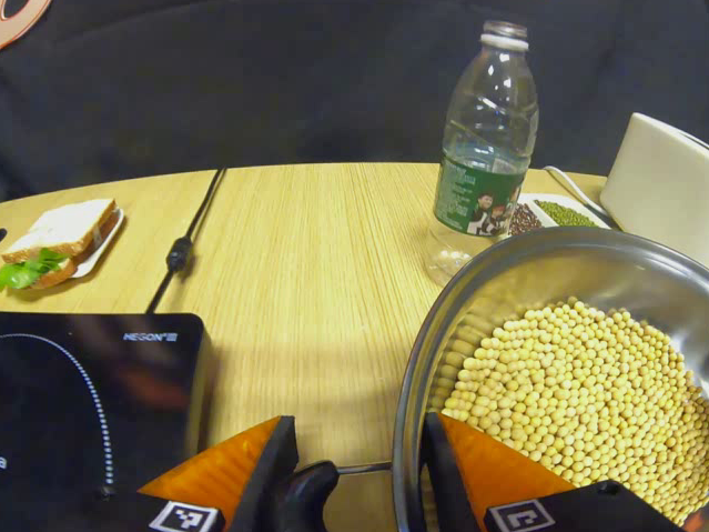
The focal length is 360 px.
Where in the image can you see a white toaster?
(688, 196)

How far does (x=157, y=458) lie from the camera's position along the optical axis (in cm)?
11.9

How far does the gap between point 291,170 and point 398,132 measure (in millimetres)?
163

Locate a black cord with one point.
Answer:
(182, 250)

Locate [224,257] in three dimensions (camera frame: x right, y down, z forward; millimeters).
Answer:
(-121, -9, 314)

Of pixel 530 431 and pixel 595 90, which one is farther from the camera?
pixel 595 90

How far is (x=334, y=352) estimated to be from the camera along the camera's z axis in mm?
236

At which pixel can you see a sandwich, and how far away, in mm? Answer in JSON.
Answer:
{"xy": [58, 240], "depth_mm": 254}

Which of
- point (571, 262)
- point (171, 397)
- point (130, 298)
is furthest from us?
point (130, 298)

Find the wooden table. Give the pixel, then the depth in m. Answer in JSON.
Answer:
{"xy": [305, 262], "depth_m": 0.312}

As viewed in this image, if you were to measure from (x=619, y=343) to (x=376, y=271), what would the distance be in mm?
208

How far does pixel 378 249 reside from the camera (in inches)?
13.04

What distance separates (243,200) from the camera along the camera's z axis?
40.0 cm

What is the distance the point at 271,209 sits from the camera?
1.260 ft

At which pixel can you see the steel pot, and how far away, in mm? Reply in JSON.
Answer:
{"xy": [594, 394], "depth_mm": 164}

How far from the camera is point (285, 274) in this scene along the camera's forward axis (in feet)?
0.980

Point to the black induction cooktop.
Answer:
(57, 411)

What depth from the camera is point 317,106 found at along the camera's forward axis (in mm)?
431

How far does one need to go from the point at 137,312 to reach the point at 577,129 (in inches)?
25.61

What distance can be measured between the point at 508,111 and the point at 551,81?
0.341 metres

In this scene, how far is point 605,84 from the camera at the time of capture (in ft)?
1.254

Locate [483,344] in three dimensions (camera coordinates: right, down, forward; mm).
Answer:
(76, 53, 196)

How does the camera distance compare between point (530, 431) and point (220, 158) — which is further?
point (220, 158)
